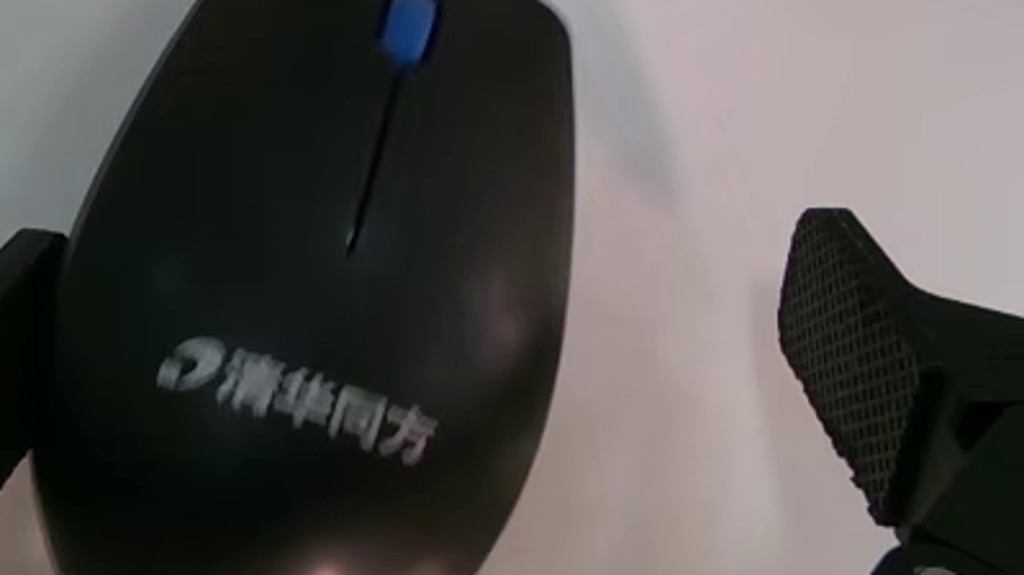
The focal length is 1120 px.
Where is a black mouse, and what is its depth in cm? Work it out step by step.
Position in the image: (316, 257)
Edge pixels: (63, 273), (557, 356)
Apparent size = √((557 − 63)² + (356 − 273)²) = 501 px
Actual size ≈ 6.2 cm
Distance from the camera = focal length × actual size / apparent size = 1120 × 6.2 / 501 = 13.9 cm
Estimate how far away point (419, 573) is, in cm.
13.1
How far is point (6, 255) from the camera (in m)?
0.133
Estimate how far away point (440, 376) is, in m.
0.133
